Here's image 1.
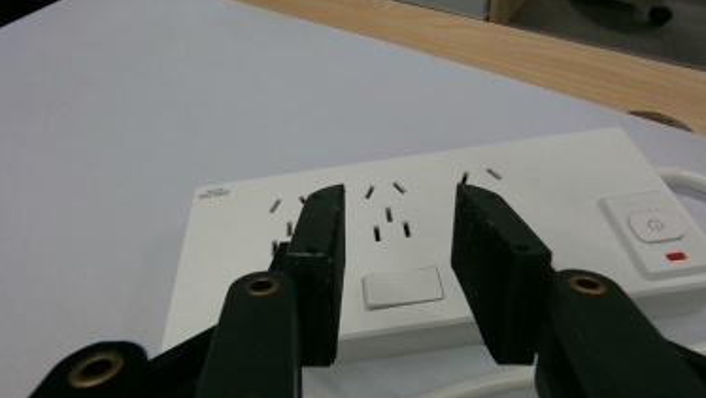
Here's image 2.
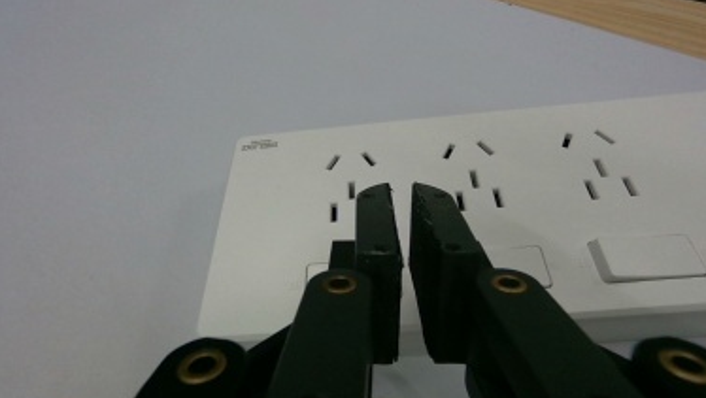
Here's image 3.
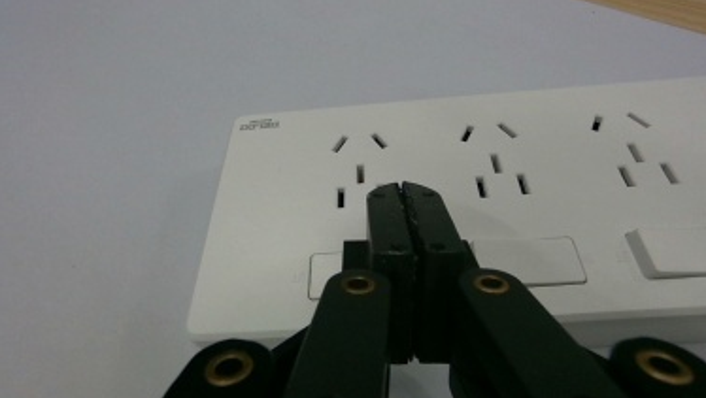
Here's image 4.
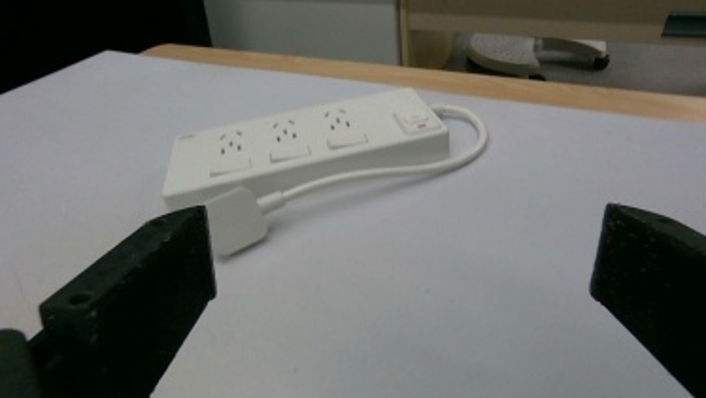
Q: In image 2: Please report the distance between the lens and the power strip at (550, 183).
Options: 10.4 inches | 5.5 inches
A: 5.5 inches
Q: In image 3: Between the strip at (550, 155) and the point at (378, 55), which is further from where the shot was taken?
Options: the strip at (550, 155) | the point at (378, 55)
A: the point at (378, 55)
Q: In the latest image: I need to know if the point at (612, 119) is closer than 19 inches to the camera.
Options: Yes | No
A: Yes
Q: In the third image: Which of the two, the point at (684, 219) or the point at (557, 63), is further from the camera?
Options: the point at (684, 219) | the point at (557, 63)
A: the point at (557, 63)
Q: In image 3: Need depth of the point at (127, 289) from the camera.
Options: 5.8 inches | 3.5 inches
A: 5.8 inches
